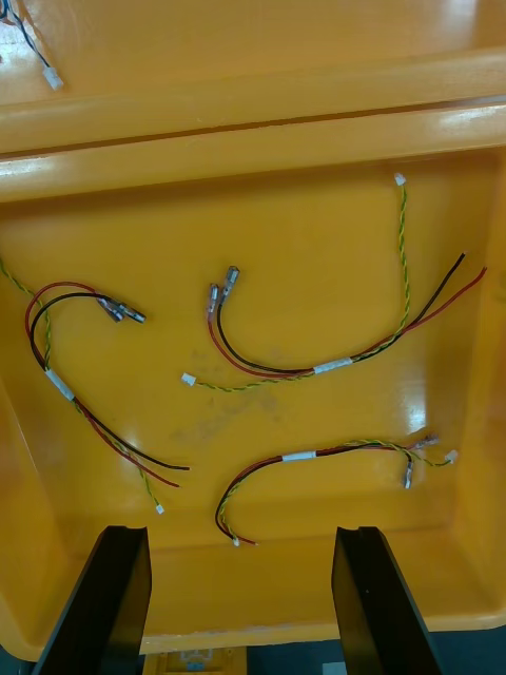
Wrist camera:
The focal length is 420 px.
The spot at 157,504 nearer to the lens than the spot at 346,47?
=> no
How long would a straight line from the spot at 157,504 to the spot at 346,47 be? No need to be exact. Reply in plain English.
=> Roughly 300 millimetres.
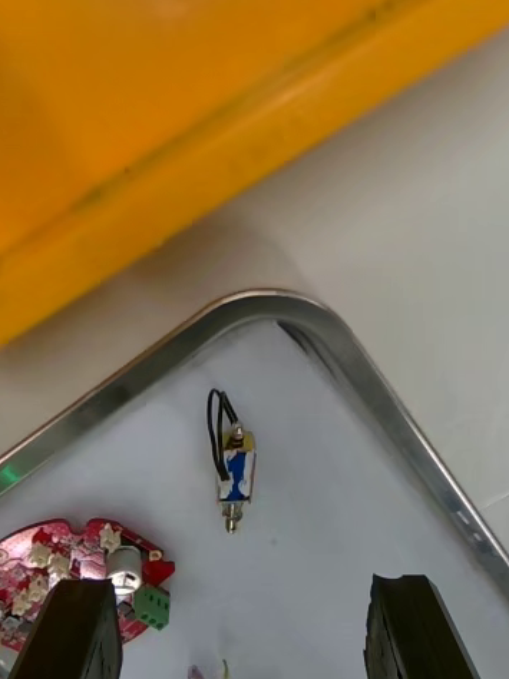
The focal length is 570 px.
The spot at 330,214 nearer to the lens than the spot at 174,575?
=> yes
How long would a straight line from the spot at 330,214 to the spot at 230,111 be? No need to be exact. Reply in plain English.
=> Roughly 57 millimetres.
